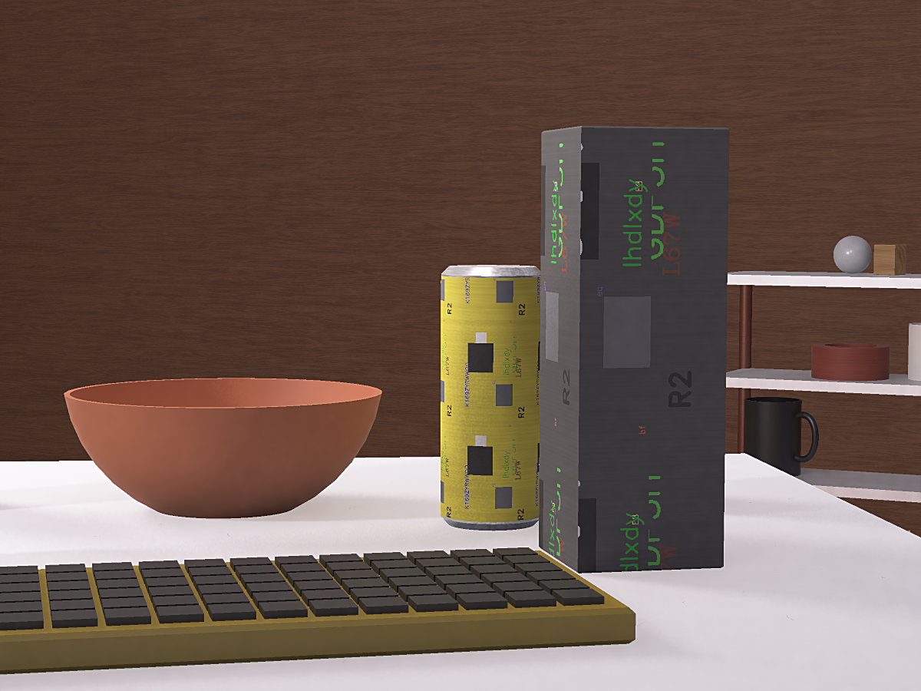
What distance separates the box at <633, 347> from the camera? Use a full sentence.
The box at <633, 347> has a depth from the camera of 0.887 meters.

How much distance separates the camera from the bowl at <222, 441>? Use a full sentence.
The distance from the camera to the bowl at <222, 441> is 0.996 meters.

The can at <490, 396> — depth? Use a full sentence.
By my estimate, the can at <490, 396> is 0.997 meters from the camera.

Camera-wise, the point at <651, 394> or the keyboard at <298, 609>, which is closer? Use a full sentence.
When the point at <651, 394> and the keyboard at <298, 609> are compared by distance to the camera, the closer is the keyboard at <298, 609>.

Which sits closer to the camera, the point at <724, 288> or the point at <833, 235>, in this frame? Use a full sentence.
Weighing the point at <724, 288> against the point at <833, 235> for camera distance, the nearer is the point at <724, 288>.

